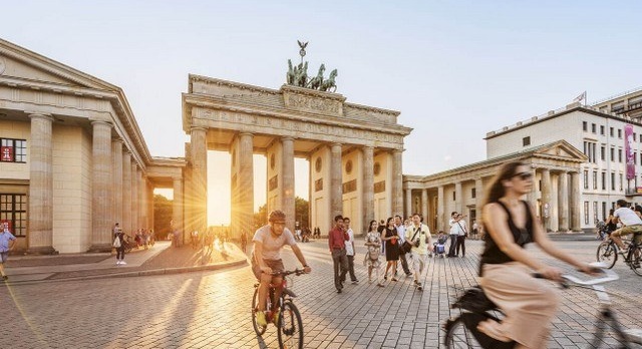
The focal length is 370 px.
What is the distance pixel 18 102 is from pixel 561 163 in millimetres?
53312

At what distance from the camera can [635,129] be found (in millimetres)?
59812

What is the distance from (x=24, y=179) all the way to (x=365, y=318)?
976 inches

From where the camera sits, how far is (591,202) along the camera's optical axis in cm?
5350

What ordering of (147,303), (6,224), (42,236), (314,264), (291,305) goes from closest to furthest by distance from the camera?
(291,305)
(147,303)
(6,224)
(314,264)
(42,236)

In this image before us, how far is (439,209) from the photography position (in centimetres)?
5519

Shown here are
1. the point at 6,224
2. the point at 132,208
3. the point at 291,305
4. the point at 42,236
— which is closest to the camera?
the point at 291,305

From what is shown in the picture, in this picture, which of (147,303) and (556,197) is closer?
(147,303)

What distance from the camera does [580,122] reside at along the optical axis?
52531 millimetres

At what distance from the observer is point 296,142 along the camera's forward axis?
45.7m

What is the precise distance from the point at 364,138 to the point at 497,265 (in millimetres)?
42708

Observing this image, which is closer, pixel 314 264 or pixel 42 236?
pixel 314 264

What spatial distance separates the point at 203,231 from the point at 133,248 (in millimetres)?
6716

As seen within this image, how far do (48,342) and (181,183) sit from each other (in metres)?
35.3

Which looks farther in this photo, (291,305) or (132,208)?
(132,208)

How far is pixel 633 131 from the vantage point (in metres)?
59.4

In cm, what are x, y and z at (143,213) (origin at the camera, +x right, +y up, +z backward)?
(-1873, -409, -3956)

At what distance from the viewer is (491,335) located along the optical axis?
3.18m

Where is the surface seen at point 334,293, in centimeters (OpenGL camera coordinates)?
(34, -300, -944)

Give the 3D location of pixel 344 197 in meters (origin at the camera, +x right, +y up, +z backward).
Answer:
(3.20, -3.06, -50.69)

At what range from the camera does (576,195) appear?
4847 centimetres

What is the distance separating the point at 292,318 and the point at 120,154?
26.2 m

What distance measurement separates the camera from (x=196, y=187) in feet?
119
